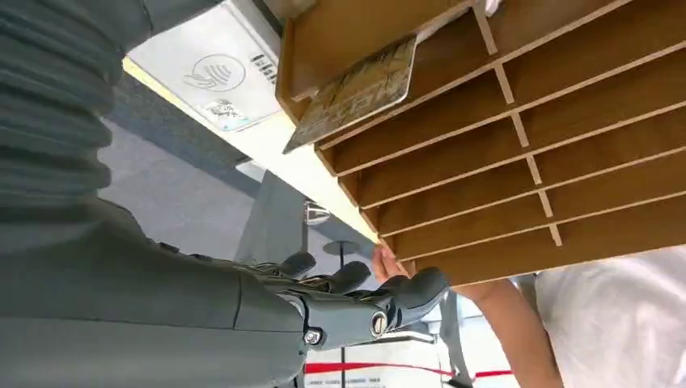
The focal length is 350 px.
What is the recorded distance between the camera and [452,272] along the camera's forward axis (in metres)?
0.265

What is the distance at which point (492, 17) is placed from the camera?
6.91 inches

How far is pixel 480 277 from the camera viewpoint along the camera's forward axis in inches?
10.00

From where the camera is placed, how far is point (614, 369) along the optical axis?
594 millimetres

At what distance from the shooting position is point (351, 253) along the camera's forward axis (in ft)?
9.082

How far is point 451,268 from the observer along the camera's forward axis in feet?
0.876

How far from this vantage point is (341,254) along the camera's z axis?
8.880ft

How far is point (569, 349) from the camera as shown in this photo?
0.652m

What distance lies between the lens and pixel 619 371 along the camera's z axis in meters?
0.589
